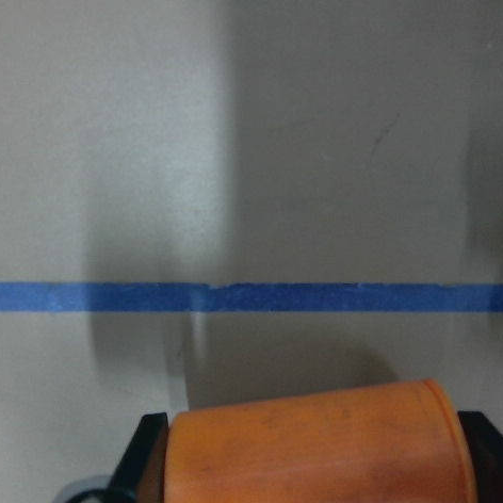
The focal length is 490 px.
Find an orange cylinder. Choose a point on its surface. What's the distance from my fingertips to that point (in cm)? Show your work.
Where the fingertips would meet: pixel (308, 426), depth: about 16.0 cm
Orange cylinder: pixel (379, 443), depth: about 12.8 cm
Ahead = object depth - fingertip depth = 12.8 - 16.0 = -3.2 cm
Right of the fingertips: about 1.6 cm
Down from the fingertips: about -0.7 cm
Straight-line distance = sqrt(ahead^2 + right^2 + down^2) = sqrt((-3.2)^2 + 1.6^2 + (-0.7)^2) = 3.6 cm
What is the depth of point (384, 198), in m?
0.150
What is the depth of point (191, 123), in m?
0.141
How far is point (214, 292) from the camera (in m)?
0.157
